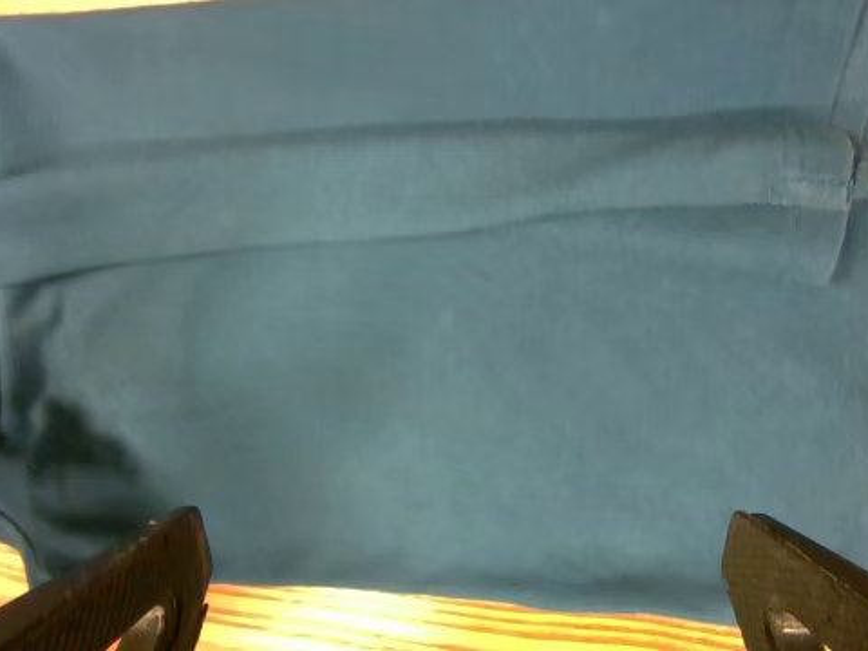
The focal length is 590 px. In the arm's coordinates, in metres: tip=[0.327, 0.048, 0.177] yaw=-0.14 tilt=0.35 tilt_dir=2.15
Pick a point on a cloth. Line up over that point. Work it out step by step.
Cloth: pixel (409, 279)
Spot straight below the gripper: (574, 332)
Gap right in the image: about -0.082 m
Gap up in the image: about 0.023 m
Image right, in the arm's axes = (cos(yaw), sin(yaw)) = (cos(-0.14), sin(-0.14)) = (0.990, -0.140)
Image up, in the arm's axes = (-sin(yaw), cos(yaw)) = (0.140, 0.990)
Move = gap right * image right + gap up * image up = -0.082 * (0.990, -0.140) + 0.023 * (0.140, 0.990) = (-0.078, 0.034) m
Goal = tip + move = (0.327, 0.048) + (-0.078, 0.034) = (0.249, 0.082) m
Length of the move = sqrt((-0.078)^2 + 0.034^2) = 0.085 m
Lined up to begin with (within 0.02 m)? 0.085 >= 0.02, so no
